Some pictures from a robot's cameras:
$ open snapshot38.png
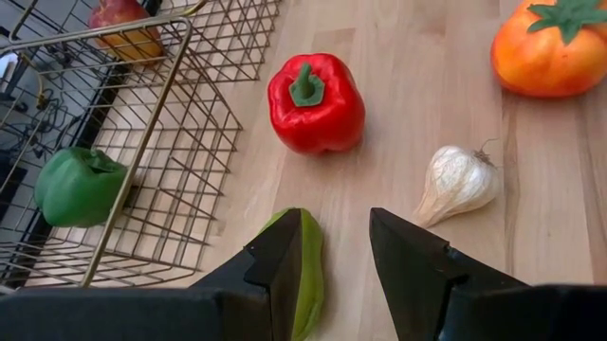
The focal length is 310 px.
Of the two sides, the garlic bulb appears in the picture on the right.
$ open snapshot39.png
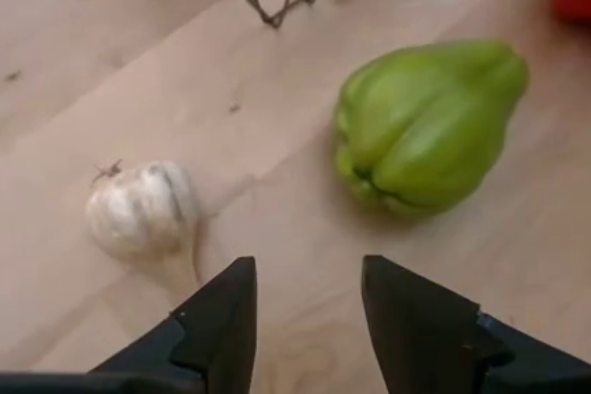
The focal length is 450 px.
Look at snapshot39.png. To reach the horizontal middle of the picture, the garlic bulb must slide right.
